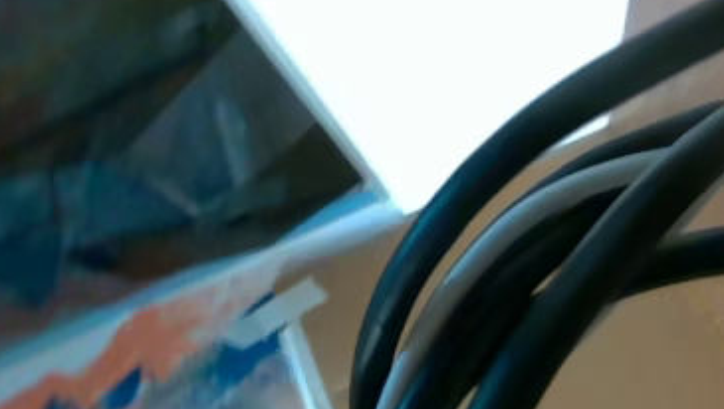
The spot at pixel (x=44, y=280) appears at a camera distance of 1268mm.
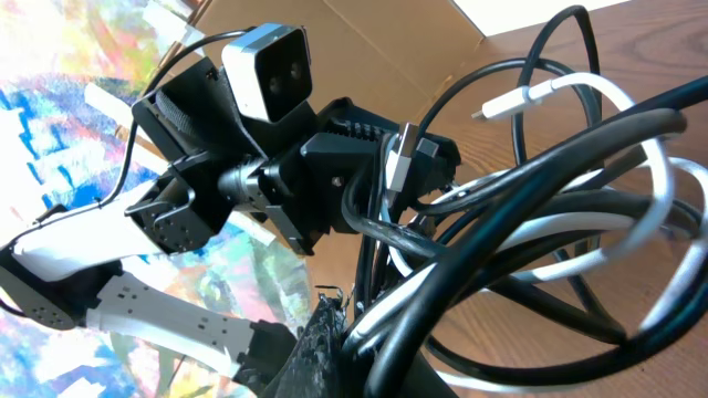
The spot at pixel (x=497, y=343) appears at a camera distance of 383mm.
